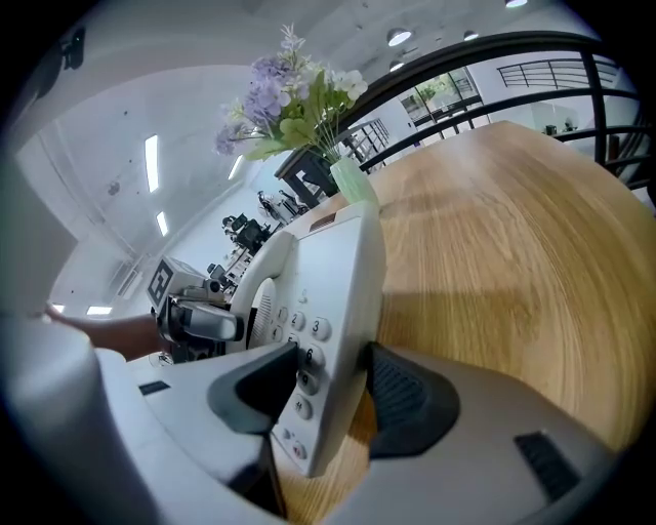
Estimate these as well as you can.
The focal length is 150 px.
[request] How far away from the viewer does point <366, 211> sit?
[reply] Around 4.2 in.
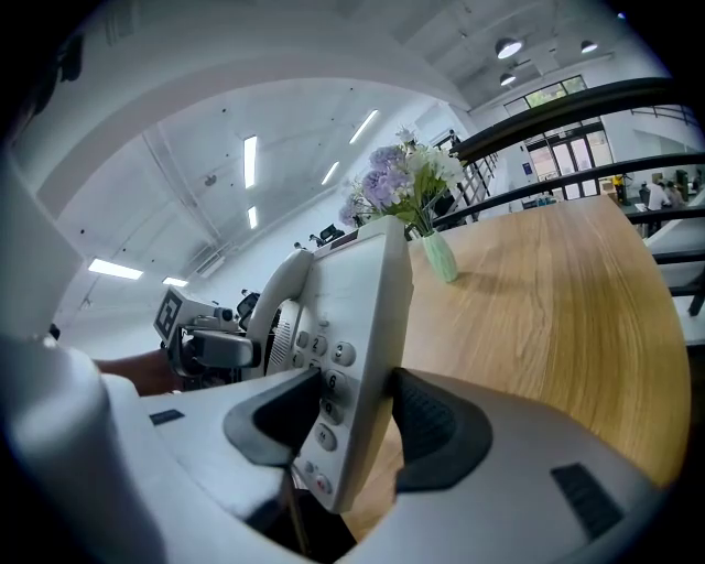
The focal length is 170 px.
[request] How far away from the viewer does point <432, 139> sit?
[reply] Around 134.1 in.
